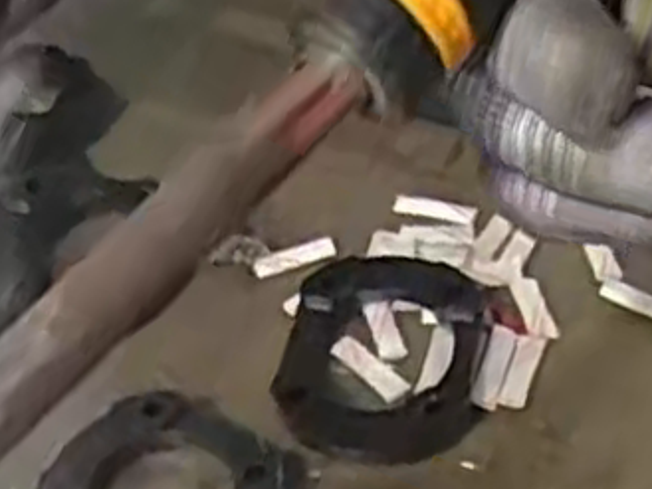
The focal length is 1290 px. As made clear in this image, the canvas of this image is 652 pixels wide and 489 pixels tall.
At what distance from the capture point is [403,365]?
34.0 centimetres

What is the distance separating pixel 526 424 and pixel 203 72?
18.5 centimetres

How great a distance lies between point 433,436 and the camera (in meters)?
0.318

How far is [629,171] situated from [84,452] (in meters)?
0.178

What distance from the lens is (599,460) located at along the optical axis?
1.019 ft

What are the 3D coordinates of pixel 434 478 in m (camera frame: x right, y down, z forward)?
(0.026, 0.056, 0.313)

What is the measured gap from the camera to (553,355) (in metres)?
0.331

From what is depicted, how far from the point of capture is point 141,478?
326 mm

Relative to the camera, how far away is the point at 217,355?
360 millimetres

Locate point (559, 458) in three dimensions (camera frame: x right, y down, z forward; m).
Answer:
(0.057, 0.052, 0.314)

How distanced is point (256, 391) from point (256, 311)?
25mm

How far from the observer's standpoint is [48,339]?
177 millimetres

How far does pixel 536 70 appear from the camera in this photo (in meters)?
0.196

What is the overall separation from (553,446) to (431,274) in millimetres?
58

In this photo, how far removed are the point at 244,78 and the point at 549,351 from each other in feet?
0.507

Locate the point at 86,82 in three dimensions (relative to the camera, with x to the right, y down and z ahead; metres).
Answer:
(-0.080, -0.054, 0.430)

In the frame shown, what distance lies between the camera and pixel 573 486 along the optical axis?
0.308 metres
